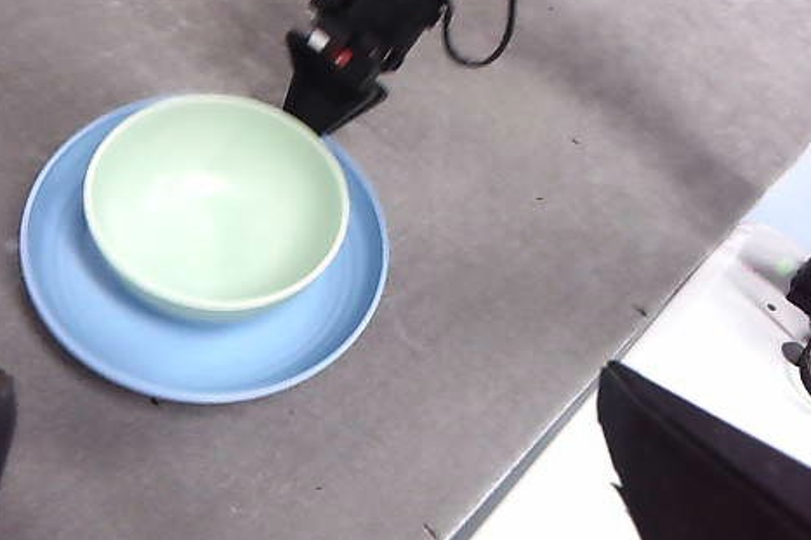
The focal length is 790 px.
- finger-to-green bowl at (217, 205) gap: 371 mm
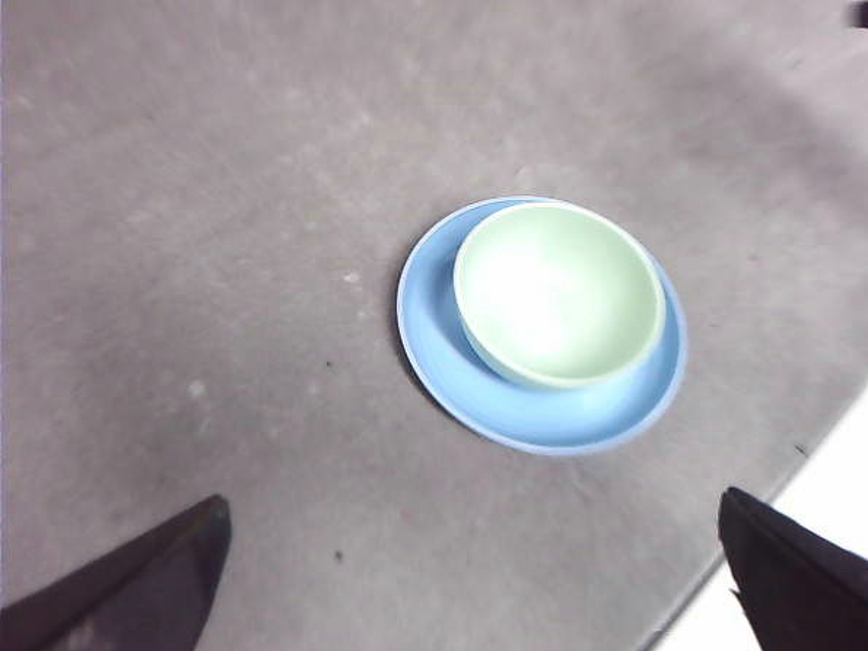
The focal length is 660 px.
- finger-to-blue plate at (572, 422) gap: 319 mm
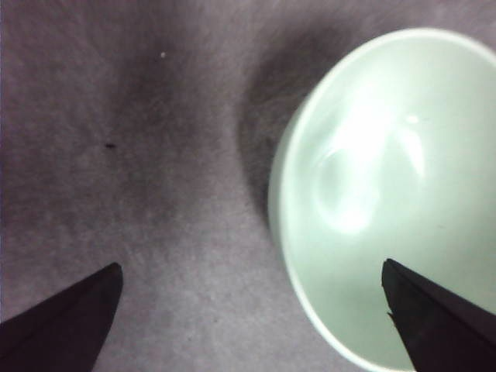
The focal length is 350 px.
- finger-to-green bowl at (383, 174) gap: 99 mm
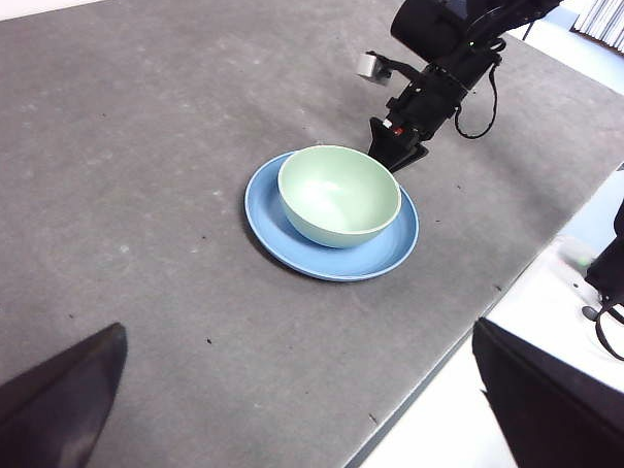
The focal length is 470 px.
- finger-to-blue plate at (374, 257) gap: 401 mm
